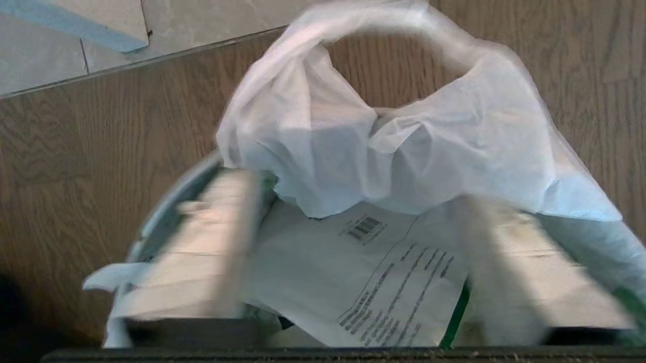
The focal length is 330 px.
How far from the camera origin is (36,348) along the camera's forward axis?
1.372 feet

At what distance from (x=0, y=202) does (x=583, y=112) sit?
84.0 cm

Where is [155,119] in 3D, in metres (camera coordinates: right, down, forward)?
(-0.238, -0.090, 0.454)

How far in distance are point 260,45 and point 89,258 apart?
16.46 inches

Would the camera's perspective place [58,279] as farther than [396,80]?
Yes

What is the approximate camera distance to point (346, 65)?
1.355ft

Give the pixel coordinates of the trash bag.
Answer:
(404, 151)

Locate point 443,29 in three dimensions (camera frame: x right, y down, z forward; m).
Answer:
(0.146, -0.189, 0.397)

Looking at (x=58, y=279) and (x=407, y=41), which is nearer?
(x=407, y=41)

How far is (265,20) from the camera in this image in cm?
42.3

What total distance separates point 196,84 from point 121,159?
0.159 m

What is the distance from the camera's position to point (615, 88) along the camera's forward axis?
378 millimetres

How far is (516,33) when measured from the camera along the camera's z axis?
1.277 feet

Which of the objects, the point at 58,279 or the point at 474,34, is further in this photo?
the point at 58,279

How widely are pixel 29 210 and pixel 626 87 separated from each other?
838mm

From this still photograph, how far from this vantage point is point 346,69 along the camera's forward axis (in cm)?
41.3

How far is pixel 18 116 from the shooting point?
483mm

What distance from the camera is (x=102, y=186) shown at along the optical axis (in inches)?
18.83
